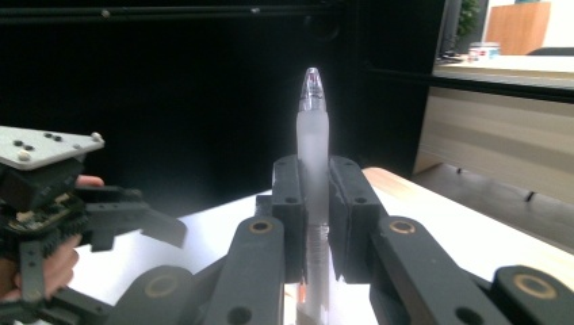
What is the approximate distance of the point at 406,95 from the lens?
123.4 centimetres

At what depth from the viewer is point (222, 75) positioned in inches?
45.13

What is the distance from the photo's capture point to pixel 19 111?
2.920 feet

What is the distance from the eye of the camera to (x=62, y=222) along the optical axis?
0.214 m

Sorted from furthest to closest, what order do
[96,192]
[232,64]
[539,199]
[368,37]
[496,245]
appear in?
[539,199], [368,37], [232,64], [496,245], [96,192]

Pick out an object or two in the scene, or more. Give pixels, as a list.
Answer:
- pen [312, 136]

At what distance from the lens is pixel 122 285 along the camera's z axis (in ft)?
1.115

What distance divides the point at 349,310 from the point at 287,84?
1.111 metres

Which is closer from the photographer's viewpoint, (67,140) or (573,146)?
(67,140)

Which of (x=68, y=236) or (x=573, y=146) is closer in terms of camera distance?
(x=68, y=236)

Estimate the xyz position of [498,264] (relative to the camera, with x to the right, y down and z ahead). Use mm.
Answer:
(241, 117, 332)

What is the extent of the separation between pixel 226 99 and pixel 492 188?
5.384 feet

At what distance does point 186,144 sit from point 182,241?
94.4cm

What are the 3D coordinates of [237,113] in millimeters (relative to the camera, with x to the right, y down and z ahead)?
(-204, -203, 1222)

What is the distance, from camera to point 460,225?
1.413 ft

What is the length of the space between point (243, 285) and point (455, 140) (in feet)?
5.520

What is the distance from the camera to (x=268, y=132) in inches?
51.89

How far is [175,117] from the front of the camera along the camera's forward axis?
3.616 feet
